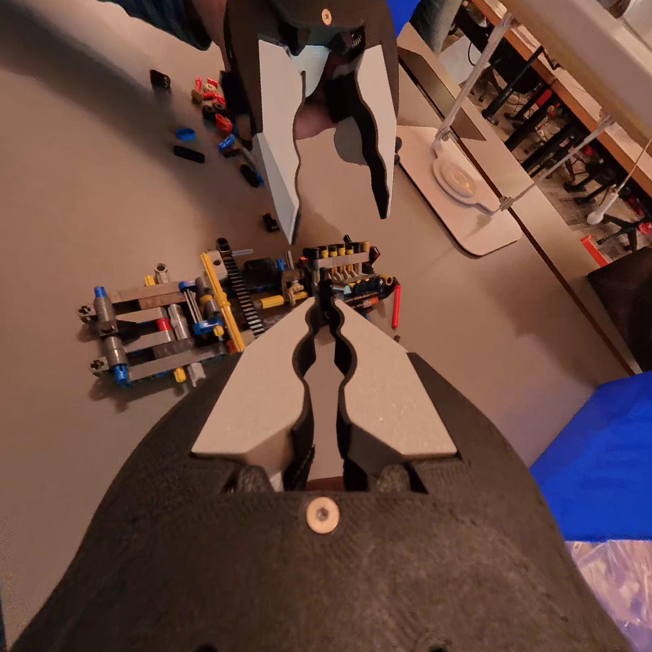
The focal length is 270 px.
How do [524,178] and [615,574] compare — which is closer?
[615,574]

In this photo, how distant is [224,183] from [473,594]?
27.2cm

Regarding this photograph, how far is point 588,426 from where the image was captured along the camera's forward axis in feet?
0.81

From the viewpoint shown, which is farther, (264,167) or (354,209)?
(354,209)

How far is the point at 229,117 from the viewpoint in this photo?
0.26 metres

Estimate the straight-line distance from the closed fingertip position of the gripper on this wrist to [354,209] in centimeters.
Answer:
17.4

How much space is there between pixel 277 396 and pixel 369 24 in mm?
221

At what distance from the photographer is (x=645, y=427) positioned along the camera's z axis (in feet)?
0.66

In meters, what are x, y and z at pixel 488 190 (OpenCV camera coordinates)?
(0.253, -0.211, 0.424)

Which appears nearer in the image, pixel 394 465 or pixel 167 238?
pixel 394 465

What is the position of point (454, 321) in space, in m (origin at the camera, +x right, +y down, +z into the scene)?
(0.129, -0.005, 0.275)

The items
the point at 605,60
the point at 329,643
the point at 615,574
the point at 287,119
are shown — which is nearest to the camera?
the point at 329,643

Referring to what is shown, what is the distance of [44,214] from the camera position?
0.17 metres

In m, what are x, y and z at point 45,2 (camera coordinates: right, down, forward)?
(-0.241, -0.277, 0.235)

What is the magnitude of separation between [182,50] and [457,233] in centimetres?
35.8

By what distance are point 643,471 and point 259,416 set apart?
0.748ft

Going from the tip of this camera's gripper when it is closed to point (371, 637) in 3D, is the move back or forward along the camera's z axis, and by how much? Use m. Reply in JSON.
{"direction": "back", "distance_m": 0.115}

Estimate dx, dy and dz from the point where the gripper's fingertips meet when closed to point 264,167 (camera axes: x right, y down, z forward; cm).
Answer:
(-3.8, -8.2, 1.5)

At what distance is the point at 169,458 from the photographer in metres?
0.06

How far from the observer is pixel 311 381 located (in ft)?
0.62

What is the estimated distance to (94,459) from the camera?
13.1cm

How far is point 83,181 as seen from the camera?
18.5 centimetres

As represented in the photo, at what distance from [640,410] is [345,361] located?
284 millimetres

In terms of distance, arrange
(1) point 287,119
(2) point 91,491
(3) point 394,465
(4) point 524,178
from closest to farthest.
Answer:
(3) point 394,465 → (2) point 91,491 → (1) point 287,119 → (4) point 524,178

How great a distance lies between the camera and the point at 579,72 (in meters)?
0.24

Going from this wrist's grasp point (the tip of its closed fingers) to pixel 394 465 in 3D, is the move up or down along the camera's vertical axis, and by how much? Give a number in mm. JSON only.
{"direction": "down", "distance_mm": 47}
